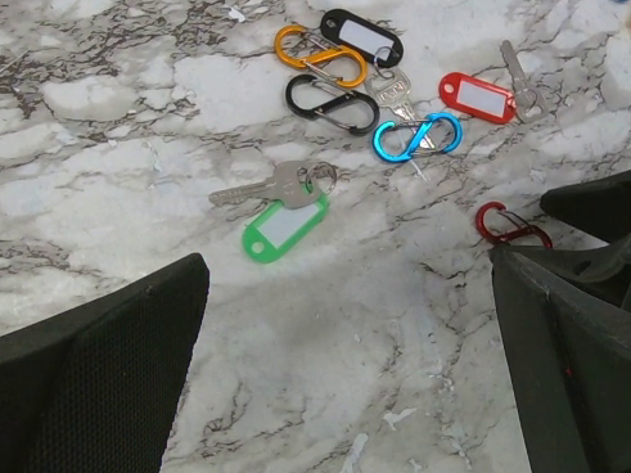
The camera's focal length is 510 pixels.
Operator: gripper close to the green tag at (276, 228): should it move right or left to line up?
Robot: left
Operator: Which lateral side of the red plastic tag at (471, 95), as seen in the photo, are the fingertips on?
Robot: left
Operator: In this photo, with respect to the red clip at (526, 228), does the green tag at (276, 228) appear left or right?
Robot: left
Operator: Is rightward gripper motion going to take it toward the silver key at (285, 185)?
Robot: no
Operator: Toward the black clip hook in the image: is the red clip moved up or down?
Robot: up
